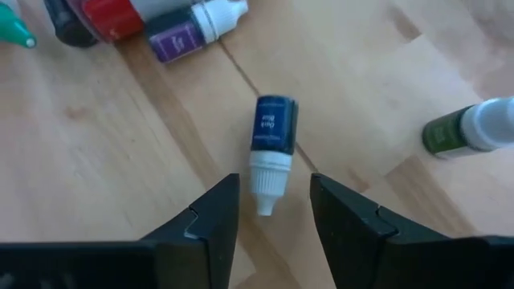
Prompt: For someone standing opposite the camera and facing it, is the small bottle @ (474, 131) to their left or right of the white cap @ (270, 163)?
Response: Left.

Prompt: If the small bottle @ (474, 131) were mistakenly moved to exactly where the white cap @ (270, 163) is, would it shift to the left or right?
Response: Left.

